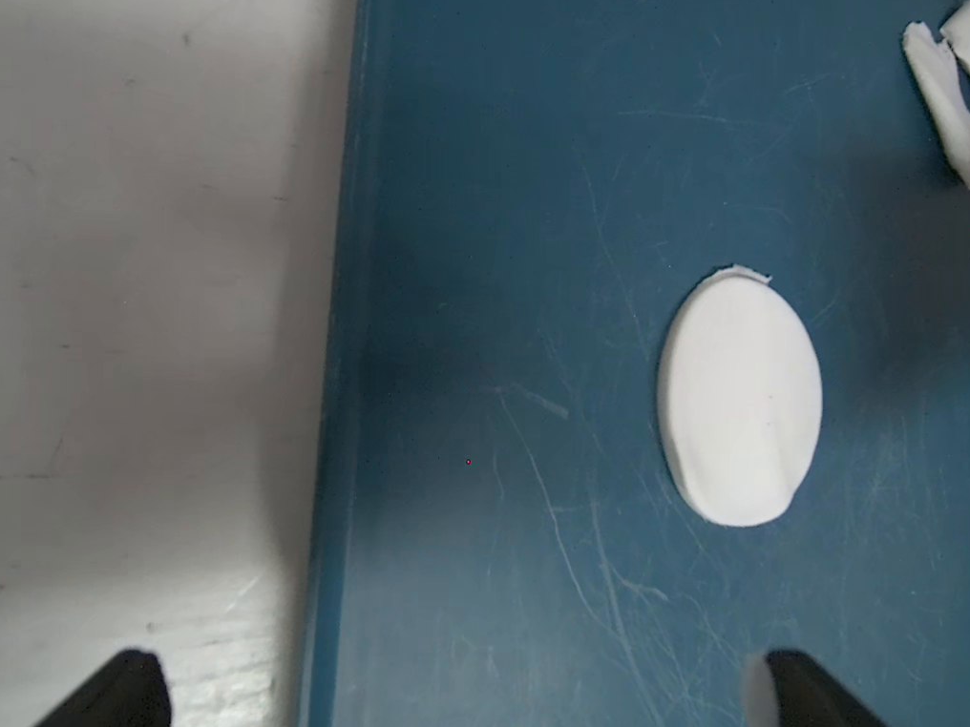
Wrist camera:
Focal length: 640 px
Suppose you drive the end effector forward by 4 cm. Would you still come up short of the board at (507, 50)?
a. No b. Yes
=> b.
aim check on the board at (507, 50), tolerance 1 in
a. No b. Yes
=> a.
